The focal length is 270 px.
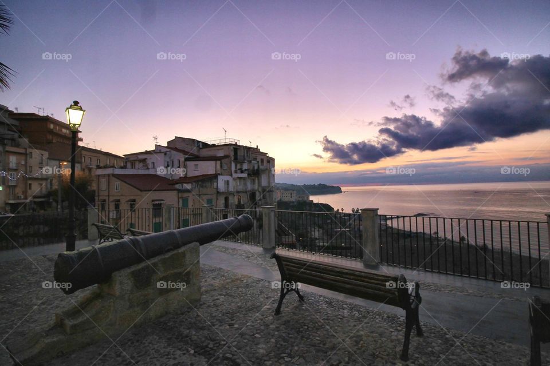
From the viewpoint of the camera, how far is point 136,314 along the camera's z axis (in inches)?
147

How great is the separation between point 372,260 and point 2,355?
6.52 m

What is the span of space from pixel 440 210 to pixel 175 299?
52653 millimetres

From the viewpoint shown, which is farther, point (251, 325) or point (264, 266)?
point (264, 266)

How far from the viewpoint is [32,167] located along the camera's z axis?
43531mm

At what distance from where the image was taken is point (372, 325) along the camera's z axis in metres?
3.81

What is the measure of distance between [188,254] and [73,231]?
517cm

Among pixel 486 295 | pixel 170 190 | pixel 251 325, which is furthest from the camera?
pixel 170 190

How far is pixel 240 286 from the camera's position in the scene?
18.1 ft

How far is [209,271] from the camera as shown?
657 centimetres

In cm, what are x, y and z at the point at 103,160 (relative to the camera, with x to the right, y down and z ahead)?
(-3718, -478, 5881)

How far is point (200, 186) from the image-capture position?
3956 cm

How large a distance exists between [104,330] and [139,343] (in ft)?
1.49

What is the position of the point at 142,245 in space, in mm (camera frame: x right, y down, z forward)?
(-1851, 871, 3805)

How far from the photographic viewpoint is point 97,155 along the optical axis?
5728 cm

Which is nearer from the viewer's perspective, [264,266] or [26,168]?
[264,266]

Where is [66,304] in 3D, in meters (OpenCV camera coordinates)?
(-3.69, 2.16, 4.80)

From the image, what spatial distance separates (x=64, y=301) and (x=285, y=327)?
13.7ft

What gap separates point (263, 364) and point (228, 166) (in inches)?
1731

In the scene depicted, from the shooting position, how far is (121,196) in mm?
33500

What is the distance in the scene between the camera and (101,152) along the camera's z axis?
58438 mm

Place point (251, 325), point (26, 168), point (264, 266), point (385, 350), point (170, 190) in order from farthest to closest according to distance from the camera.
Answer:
point (26, 168)
point (170, 190)
point (264, 266)
point (251, 325)
point (385, 350)

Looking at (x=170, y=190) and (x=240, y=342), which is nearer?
(x=240, y=342)
